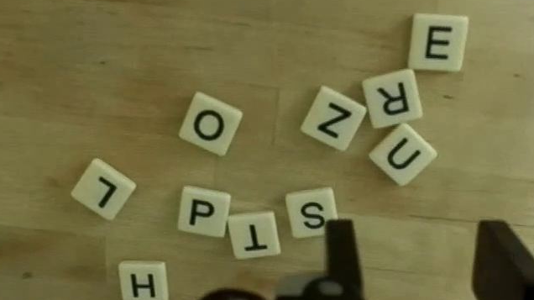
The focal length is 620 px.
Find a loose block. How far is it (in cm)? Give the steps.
Pixel: (312, 213)
Endpoints: (289, 217), (336, 209)
Apparent span = sqrt((336 - 289)^2 + (217 - 209)^2) = 48 px
Actual span ≈ 1.9 cm
Distance = focal length * actual span / apparent span = 620 * 1.9 / 48 = 24.5 cm
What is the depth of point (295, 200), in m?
0.240
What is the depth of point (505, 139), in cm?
23.1
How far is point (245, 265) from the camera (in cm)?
25.4
